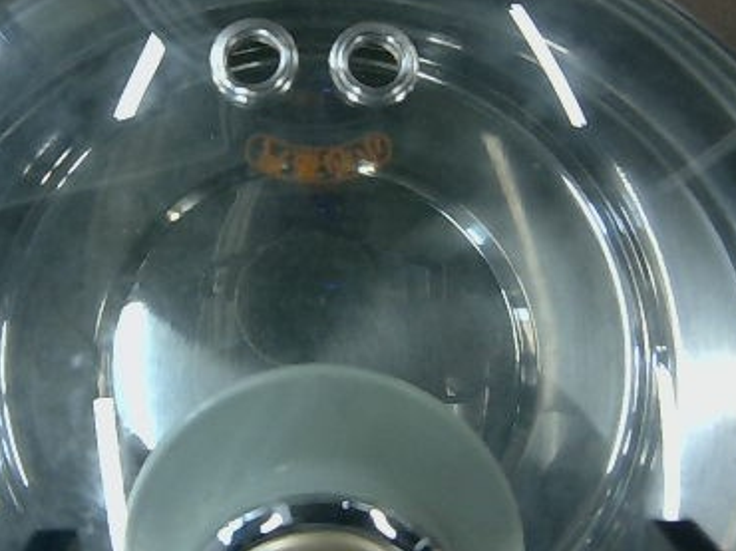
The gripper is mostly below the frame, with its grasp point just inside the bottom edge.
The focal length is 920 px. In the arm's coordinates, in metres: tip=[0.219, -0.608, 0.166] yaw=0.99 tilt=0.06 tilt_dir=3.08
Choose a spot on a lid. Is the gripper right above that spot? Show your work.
Lid: pixel (46, 313)
Going straight down, the gripper lands at: (356, 542)
Gap right in the picture: about -0.081 m
Gap up in the picture: about 0.026 m
Picture right, in the arm's axes = (cos(yaw), sin(yaw)) = (cos(0.99), sin(0.99)) = (0.549, 0.836)
Picture up, in the arm's axes = (-sin(yaw), cos(yaw)) = (-0.836, 0.549)
Move = gap right * picture right + gap up * picture up = -0.081 * (0.549, 0.836) + 0.026 * (-0.836, 0.549) = (-0.066, -0.053) m
Target = tip + move = (0.219, -0.608) + (-0.066, -0.053) = (0.153, -0.661) m
Distance to move = sqrt((-0.066)^2 + (-0.053)^2) = 0.085 m
Lined up (within 0.02 m)? 0.085 >= 0.02, so no
